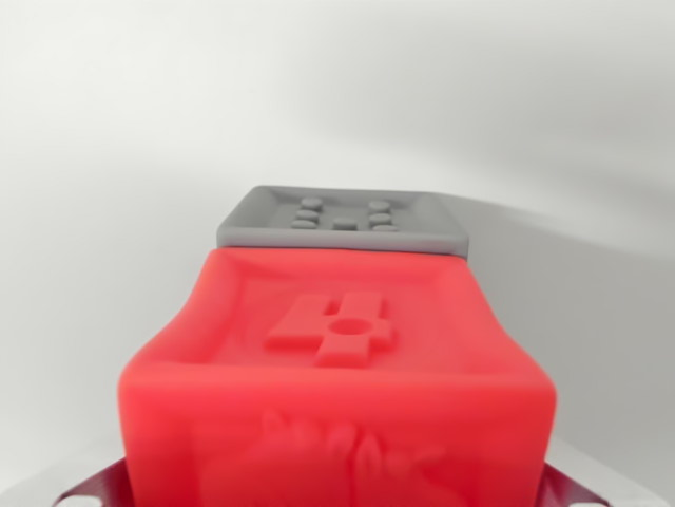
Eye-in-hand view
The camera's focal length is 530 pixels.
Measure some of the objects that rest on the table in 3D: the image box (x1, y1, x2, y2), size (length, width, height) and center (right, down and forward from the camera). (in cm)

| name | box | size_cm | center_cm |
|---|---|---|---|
| gray soft block | [217, 186, 468, 258] | [5.5, 0.6, 5.4] | [0.3, -1.0, 13.9] |

